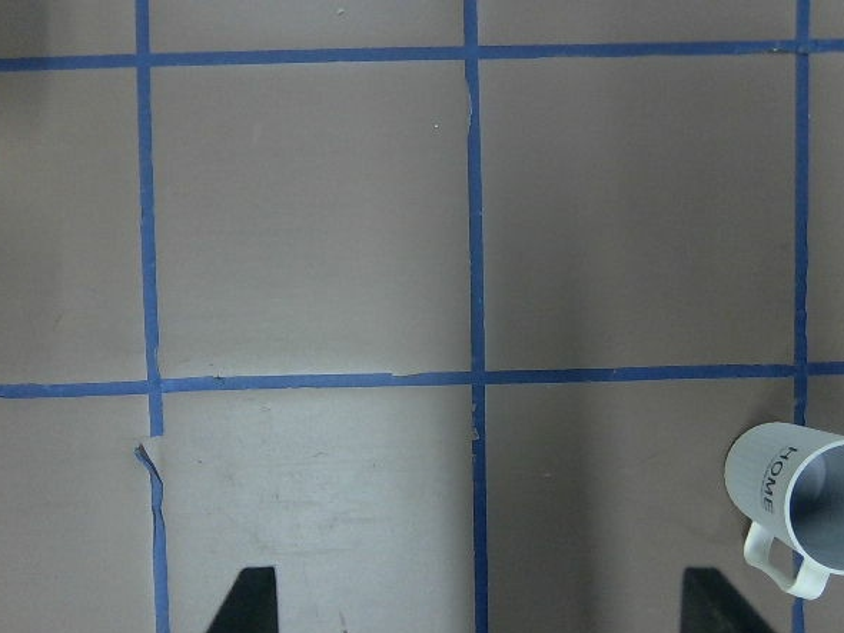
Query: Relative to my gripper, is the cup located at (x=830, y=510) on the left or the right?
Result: Going by the photo, right.
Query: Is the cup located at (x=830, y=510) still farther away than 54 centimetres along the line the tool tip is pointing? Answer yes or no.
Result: no
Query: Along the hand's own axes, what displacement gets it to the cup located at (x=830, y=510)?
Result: Go 27.2 centimetres right, 9.3 centimetres down and 29.9 centimetres forward.
